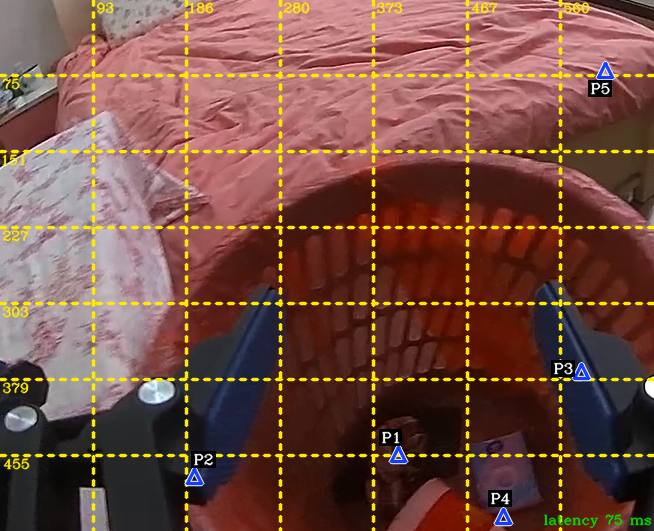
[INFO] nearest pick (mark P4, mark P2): mark P2
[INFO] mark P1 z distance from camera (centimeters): 39.3
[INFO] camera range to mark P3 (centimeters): 8.3
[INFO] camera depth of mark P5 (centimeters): 80.8
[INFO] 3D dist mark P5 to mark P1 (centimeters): 83.6
